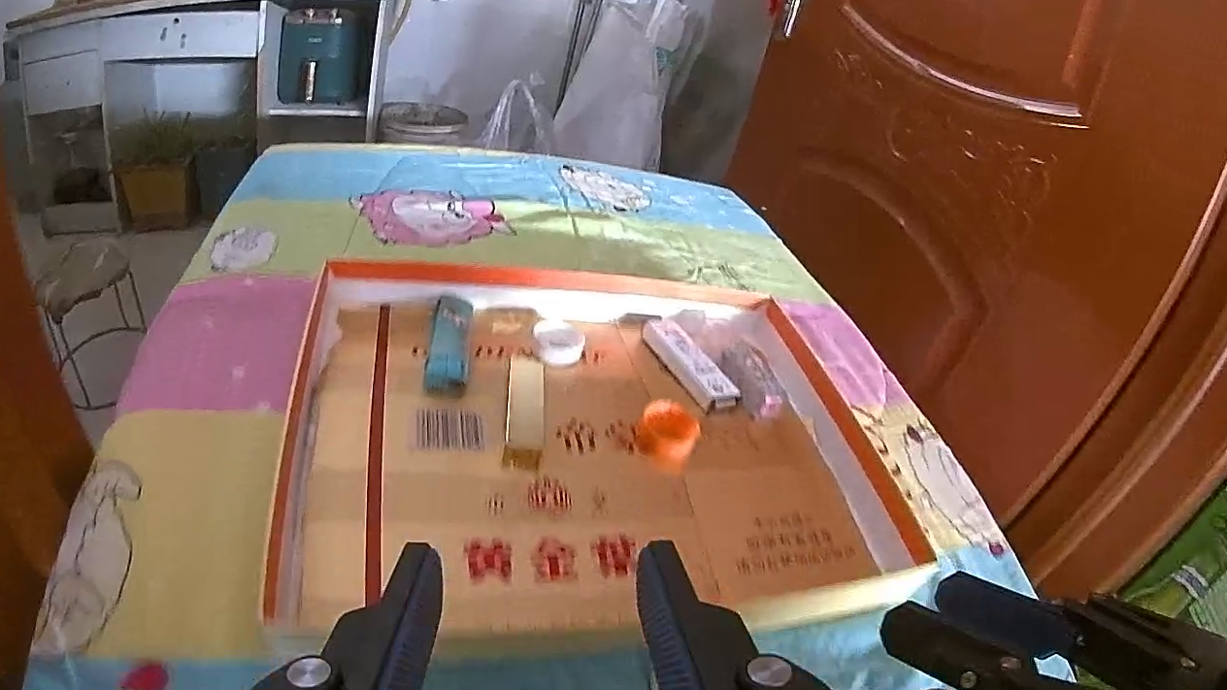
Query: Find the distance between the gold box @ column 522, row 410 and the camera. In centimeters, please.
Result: 27.9
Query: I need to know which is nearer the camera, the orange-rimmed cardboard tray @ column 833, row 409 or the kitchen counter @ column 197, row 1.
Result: orange-rimmed cardboard tray
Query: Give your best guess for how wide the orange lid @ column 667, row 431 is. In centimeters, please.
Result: 3.2
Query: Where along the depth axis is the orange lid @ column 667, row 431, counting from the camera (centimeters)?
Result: 30.3
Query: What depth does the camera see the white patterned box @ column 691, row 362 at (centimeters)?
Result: 34.7
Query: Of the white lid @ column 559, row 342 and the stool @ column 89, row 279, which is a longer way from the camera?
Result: stool
